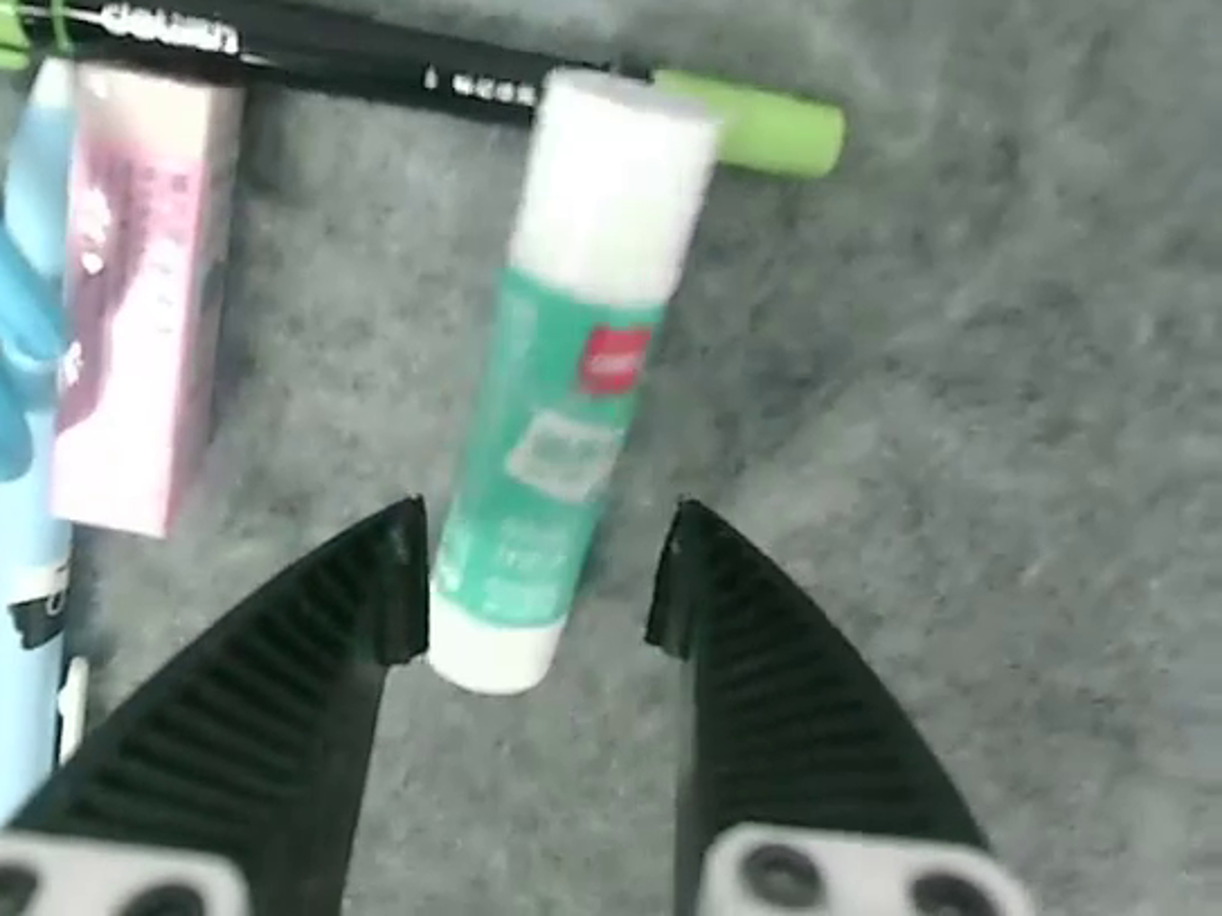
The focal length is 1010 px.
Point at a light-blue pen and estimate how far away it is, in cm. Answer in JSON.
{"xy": [19, 671], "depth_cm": 16.6}
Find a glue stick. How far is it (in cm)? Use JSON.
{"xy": [570, 379], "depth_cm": 12.5}
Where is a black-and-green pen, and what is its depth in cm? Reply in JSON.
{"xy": [347, 50], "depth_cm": 13.2}
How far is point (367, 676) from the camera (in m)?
0.110
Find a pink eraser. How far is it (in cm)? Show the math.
Location: (145, 298)
Opposite edges: (118, 529), (161, 76)
Span in pixels = √((161 − 118)² + (529 − 76)²) = 455 px
Actual span ≈ 6.5 cm
Depth = focal length × actual span / span in pixels = 1010 × 6.5 / 455 = 14.4 cm
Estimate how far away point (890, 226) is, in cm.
14.9
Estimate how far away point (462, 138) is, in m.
0.147
